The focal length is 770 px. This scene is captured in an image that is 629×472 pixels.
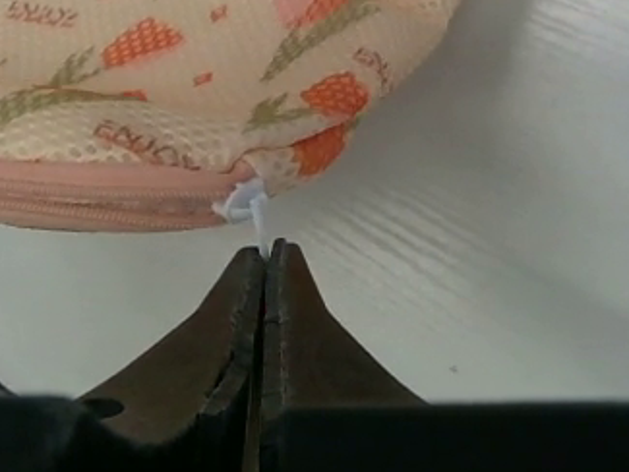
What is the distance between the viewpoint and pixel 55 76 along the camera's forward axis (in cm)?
19.8

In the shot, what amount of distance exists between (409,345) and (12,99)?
176 mm

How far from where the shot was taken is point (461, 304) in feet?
0.918

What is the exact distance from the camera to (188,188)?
0.510ft

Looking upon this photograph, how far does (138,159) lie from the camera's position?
0.514ft

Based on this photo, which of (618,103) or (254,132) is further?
(618,103)

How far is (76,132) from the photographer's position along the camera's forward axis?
0.158 m

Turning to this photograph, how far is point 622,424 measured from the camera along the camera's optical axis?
35mm

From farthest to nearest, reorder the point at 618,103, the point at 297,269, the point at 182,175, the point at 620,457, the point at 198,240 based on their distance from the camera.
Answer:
1. the point at 198,240
2. the point at 618,103
3. the point at 182,175
4. the point at 297,269
5. the point at 620,457

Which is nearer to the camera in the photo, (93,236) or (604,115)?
(604,115)

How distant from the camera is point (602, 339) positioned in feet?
0.859

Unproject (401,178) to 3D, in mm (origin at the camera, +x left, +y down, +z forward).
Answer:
(-32, -21, 281)

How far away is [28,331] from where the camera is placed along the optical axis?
367 mm

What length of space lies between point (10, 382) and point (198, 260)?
0.129 metres

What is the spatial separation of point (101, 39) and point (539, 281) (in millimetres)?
165

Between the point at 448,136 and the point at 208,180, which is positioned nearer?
the point at 208,180

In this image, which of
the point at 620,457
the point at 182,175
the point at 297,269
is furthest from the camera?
the point at 182,175

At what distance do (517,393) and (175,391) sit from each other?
0.218 metres

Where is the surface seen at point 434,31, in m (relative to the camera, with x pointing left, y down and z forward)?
(-0.034, -0.058, 0.215)

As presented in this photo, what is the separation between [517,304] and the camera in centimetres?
27.2

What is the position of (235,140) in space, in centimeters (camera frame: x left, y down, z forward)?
(1.7, -2.1, 16.5)

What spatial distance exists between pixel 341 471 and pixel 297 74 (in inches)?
6.53
